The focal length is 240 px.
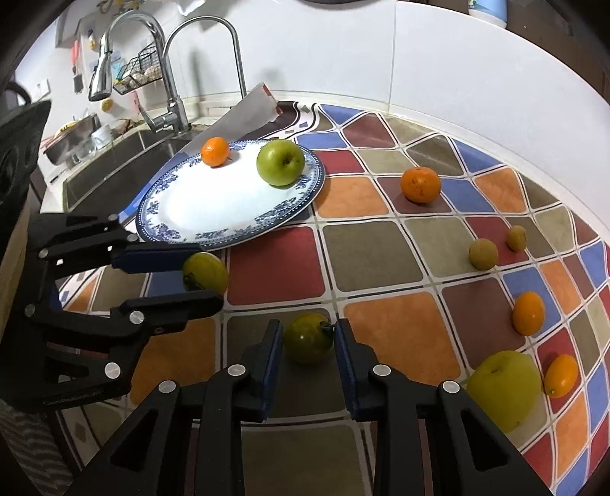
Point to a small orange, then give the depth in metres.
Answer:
[215,152], 0.258 metres

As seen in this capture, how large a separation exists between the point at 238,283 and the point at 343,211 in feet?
0.374

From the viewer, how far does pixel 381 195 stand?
229 mm

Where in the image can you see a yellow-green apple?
(503,393)

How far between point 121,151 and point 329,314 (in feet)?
2.707

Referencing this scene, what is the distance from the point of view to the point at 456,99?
22.1 centimetres

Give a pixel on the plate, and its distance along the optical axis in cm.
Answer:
[229,237], 17.9 cm

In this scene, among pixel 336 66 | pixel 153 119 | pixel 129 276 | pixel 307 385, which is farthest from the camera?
pixel 153 119

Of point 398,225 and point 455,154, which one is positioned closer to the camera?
point 398,225

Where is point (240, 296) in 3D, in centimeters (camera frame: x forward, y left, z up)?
(16.0, 4.8, -2.4)

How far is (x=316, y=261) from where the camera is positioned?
0.177m

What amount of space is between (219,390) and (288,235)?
14.5 centimetres

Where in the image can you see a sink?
(114, 160)

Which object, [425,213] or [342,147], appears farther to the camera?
[342,147]

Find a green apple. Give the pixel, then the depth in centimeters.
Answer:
(281, 162), 21.0 centimeters

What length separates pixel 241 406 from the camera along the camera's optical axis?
65 mm

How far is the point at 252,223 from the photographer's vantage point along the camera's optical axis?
7.51 inches

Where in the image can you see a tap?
[168,78]

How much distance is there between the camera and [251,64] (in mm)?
348

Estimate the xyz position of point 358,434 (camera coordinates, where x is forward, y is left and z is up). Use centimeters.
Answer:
(10.2, -2.8, -9.4)

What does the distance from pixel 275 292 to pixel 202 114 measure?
61.3cm

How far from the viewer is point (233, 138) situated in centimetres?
33.9

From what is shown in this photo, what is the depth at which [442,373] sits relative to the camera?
119 millimetres
